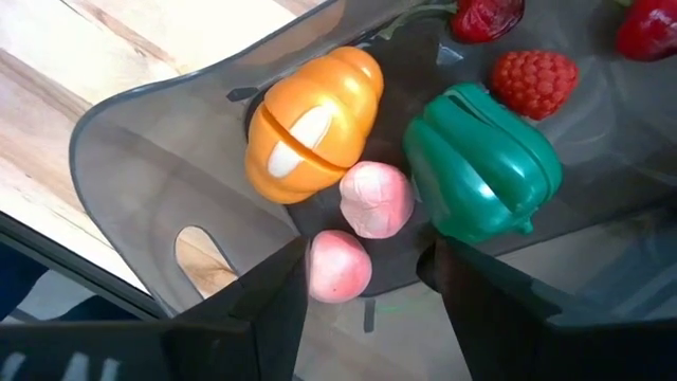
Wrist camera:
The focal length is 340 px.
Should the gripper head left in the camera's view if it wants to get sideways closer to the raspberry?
No.

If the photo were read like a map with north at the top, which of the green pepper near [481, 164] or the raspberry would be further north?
The raspberry.

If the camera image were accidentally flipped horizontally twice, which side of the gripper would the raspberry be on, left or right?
Right.

